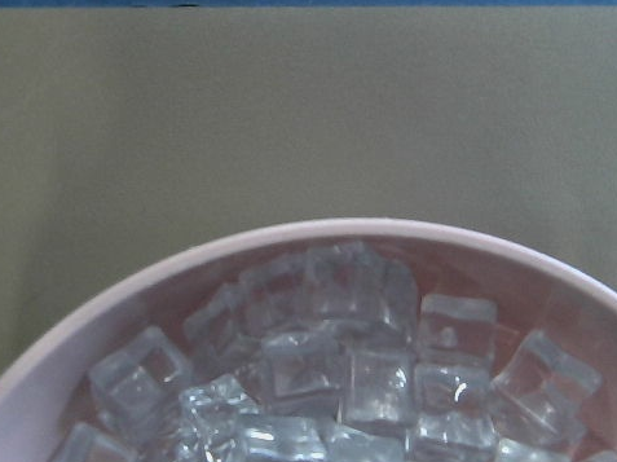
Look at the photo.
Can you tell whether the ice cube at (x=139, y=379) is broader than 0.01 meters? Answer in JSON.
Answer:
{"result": true}
